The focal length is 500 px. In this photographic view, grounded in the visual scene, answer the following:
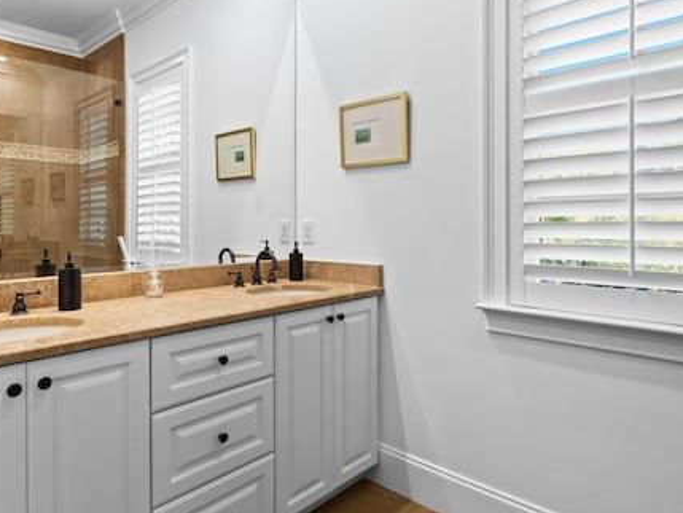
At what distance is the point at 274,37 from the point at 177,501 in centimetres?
207

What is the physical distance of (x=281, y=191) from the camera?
2518mm

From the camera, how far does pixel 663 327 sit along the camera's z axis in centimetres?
156

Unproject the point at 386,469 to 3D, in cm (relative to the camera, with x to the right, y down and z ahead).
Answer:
(19, 94, 227)

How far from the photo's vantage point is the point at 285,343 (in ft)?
5.89

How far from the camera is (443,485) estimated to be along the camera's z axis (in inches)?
82.0

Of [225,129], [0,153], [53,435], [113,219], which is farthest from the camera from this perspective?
[225,129]

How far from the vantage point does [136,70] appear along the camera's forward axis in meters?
1.90

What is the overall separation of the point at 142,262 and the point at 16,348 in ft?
2.79

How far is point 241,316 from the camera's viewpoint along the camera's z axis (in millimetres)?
1616

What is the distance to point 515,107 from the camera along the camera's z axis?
182cm

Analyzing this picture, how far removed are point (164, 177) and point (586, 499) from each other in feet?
6.35

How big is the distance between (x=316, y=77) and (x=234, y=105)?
16.5 inches

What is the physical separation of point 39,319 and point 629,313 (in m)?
1.83

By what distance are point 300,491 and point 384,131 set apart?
147cm

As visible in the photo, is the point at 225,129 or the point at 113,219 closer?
the point at 113,219

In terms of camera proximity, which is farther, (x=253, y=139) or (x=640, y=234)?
(x=253, y=139)

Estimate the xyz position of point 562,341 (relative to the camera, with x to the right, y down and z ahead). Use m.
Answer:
(0.74, 0.28, 1.75)

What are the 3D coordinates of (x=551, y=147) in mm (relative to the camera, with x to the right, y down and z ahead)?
(711, -374, 1757)

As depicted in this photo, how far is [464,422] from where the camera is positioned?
79.9 inches

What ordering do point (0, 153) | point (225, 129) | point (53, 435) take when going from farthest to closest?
point (225, 129)
point (0, 153)
point (53, 435)

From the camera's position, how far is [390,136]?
7.06 feet

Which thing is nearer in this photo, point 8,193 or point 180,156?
point 8,193
